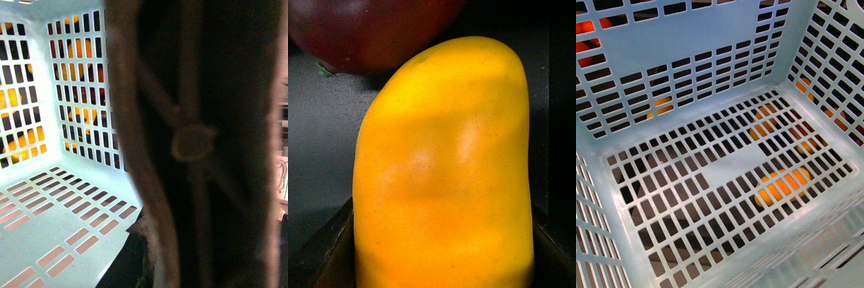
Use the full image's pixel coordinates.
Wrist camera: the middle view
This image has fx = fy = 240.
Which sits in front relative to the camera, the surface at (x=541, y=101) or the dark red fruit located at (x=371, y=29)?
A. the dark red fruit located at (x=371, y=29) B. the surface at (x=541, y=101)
A
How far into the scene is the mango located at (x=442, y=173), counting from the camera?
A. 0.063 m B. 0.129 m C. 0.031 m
A
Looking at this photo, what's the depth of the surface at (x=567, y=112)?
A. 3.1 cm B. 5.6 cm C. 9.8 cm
C
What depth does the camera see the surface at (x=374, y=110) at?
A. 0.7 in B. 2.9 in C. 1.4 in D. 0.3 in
B
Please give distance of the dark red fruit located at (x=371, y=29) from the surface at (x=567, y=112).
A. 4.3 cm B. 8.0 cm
B
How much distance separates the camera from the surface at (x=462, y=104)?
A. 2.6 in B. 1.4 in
A
